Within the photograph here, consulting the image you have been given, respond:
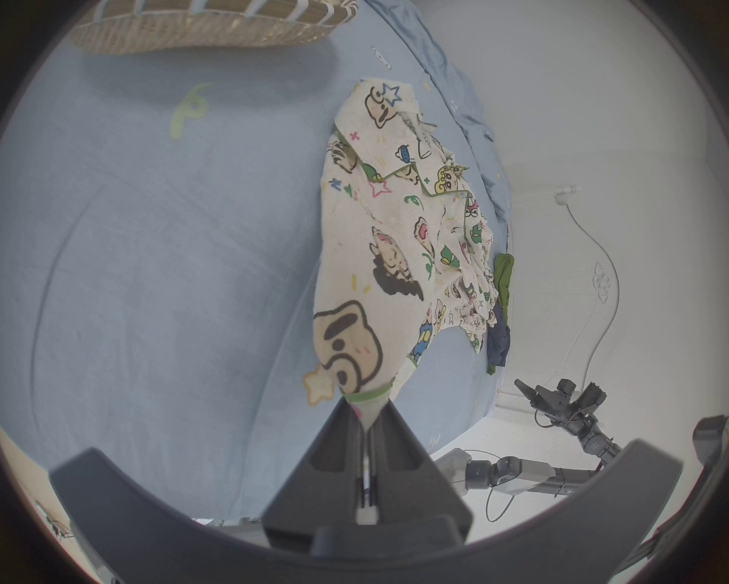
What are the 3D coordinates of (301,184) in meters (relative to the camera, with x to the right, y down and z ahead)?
(-0.047, -0.082, 0.134)

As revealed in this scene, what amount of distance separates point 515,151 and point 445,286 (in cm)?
189.6

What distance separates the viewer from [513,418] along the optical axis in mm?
714

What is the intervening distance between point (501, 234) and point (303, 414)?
1.15m

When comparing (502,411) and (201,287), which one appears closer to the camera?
(201,287)

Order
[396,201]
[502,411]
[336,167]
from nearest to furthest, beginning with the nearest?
[336,167], [396,201], [502,411]

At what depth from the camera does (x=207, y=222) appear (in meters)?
0.09

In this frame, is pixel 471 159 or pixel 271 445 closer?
pixel 271 445

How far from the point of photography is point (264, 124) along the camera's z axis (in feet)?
0.35

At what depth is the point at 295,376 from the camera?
13.0 cm

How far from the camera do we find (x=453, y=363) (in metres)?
0.35

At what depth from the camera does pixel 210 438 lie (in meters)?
0.08

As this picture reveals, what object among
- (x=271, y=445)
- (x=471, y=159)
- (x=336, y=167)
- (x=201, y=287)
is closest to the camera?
(x=201, y=287)

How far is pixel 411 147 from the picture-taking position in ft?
0.56

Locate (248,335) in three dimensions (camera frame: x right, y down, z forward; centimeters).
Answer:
(-7.1, 2.6, 10.9)

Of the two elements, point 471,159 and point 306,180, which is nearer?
point 306,180

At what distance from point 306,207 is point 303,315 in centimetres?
8.0

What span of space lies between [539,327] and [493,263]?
19.81 inches

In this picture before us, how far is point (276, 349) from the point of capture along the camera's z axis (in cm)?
12.2

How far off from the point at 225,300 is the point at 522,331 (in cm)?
119.7

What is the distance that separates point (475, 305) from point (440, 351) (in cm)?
18.8

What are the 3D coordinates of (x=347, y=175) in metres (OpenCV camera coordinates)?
(-0.013, -0.090, 0.139)

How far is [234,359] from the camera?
10.2cm
